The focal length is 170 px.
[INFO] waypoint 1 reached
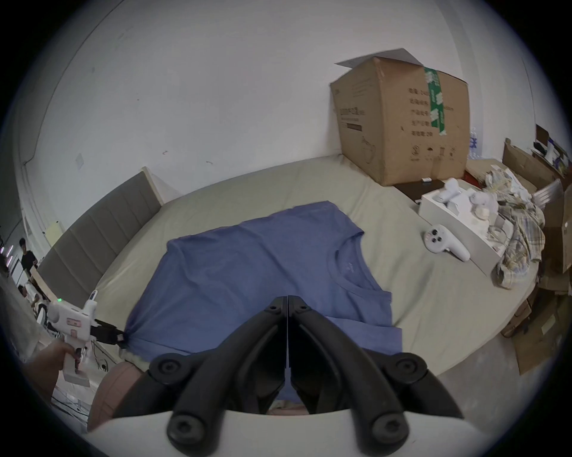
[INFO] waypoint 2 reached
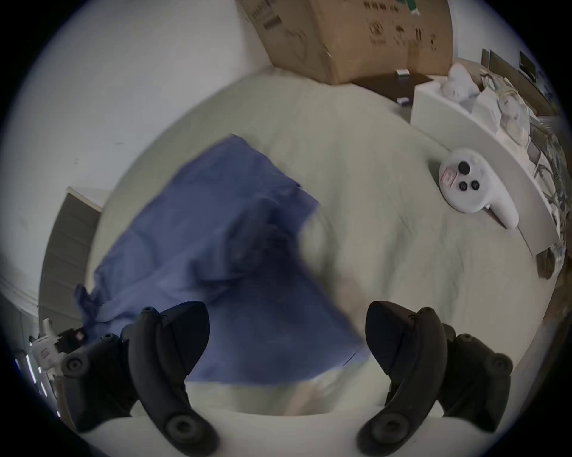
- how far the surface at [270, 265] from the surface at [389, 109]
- 31.0 centimeters
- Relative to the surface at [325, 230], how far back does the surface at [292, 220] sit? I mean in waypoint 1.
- 7.2 centimeters
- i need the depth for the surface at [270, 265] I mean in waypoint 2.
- 17.4 centimeters
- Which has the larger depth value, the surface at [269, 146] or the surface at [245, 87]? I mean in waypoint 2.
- The surface at [245, 87]
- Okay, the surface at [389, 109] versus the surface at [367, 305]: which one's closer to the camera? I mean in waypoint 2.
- The surface at [367, 305]
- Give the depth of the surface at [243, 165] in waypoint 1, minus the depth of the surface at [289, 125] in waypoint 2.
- 87.0 centimeters
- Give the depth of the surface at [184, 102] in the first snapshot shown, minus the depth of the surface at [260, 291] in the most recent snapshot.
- 63.6 centimeters
